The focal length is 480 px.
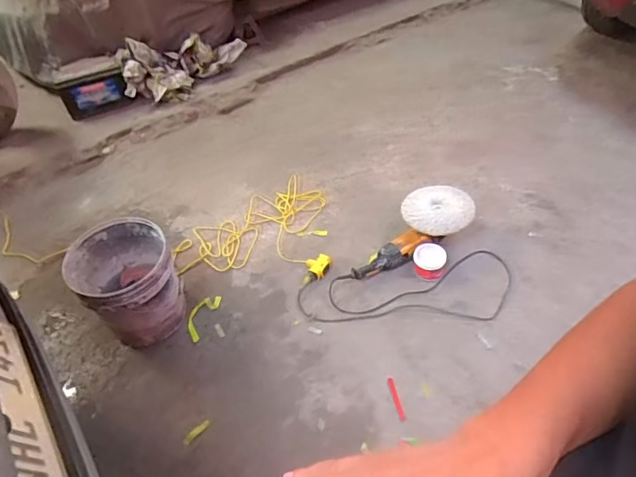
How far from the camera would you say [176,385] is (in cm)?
150.0

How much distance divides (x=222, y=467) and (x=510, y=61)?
7.905 ft

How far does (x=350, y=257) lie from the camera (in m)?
1.763

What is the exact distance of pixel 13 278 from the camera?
1.767 metres

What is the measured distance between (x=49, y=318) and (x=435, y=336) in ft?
4.115

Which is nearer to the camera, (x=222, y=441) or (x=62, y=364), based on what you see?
(x=222, y=441)

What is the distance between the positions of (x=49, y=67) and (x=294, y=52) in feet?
3.816

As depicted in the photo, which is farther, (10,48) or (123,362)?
(10,48)

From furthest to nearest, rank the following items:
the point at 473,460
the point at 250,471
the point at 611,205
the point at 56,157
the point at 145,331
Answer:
the point at 56,157, the point at 611,205, the point at 145,331, the point at 250,471, the point at 473,460

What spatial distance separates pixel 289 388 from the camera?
1428 mm

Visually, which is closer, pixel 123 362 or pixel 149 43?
pixel 123 362

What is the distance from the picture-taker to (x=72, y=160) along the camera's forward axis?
2.109 m

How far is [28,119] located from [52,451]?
201.5 centimetres

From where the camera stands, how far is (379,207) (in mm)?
1941

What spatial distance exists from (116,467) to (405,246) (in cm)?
111.0

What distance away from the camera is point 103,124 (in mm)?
2221

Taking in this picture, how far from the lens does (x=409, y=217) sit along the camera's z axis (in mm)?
1670

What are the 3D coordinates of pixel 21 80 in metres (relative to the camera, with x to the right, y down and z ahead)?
(-1.458, -0.777, 2.367)

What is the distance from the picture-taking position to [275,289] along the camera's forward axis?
5.454 ft

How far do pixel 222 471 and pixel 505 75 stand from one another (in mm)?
2305

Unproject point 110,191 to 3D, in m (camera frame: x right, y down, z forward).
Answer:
(-0.896, -0.205, 2.081)

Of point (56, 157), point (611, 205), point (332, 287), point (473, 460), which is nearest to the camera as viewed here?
point (473, 460)

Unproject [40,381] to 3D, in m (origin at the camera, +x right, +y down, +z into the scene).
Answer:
(-0.501, 0.258, 0.869)
